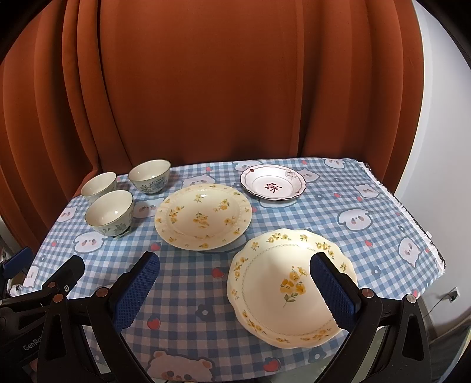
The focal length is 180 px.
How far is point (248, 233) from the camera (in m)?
0.364
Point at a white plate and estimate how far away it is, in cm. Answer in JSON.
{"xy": [273, 186], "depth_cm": 48.8}
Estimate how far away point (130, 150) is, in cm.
52.5
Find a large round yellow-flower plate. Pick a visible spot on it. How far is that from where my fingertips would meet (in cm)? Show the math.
Where the fingertips would meet: pixel (235, 252), depth ≈ 12.9 cm
Large round yellow-flower plate: pixel (202, 216), depth ≈ 39.6 cm
Ahead = object depth - fingertip depth = 39.6 - 12.9 = 26.7 cm
Right of the fingertips ≈ -7.0 cm
Down from the fingertips ≈ -0.6 cm
Straight-line distance = sqrt(ahead^2 + right^2 + down^2) = sqrt(26.7^2 + (-7.0)^2 + (-0.6)^2) = 27.6 cm
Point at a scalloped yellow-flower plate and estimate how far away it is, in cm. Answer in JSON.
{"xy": [290, 287], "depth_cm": 25.9}
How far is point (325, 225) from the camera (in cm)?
37.4
